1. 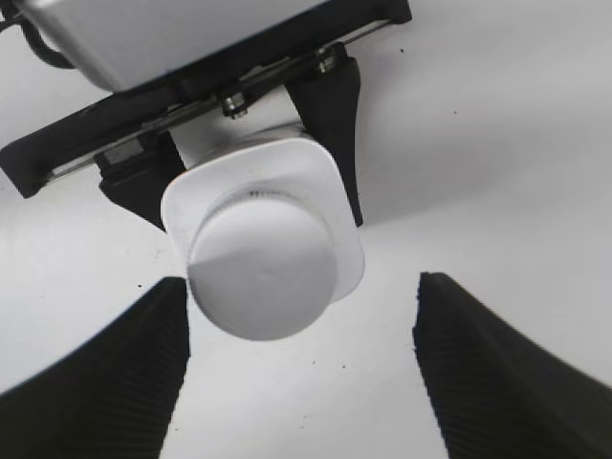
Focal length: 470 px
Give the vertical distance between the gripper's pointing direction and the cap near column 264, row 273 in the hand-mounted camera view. 9mm up.
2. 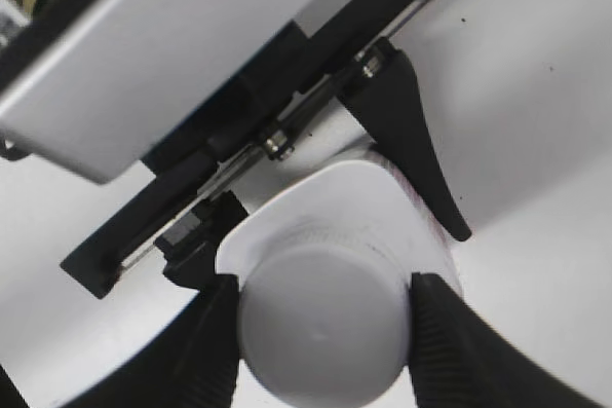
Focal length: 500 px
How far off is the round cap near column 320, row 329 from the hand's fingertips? 18mm in a straight line.
